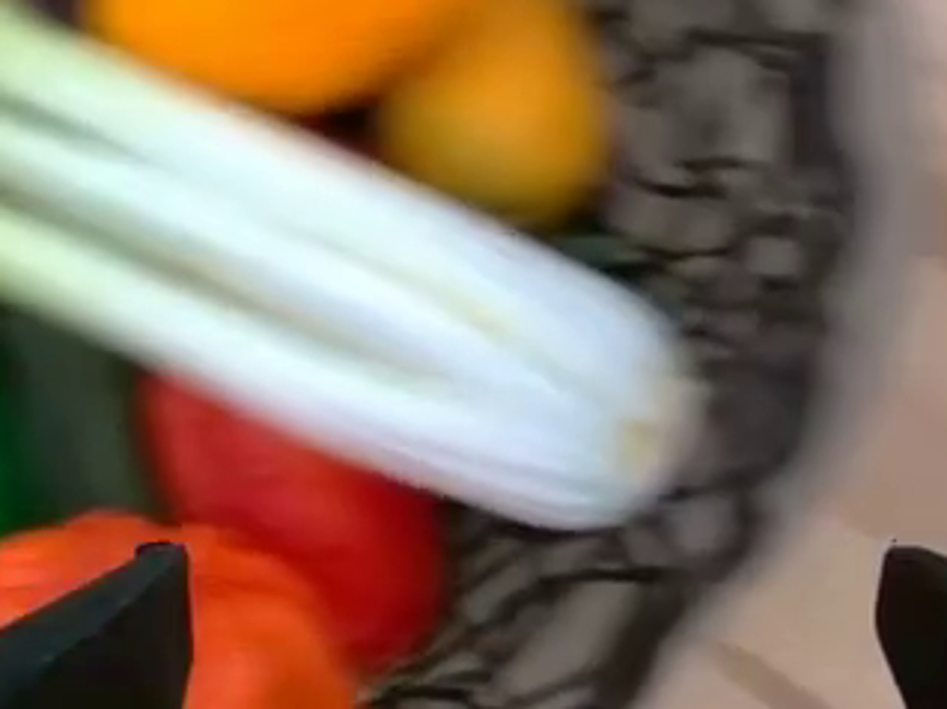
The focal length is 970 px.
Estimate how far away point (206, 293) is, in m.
0.203
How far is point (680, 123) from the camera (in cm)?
25.8
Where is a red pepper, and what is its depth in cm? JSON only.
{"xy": [308, 519], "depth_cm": 21.4}
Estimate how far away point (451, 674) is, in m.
0.235
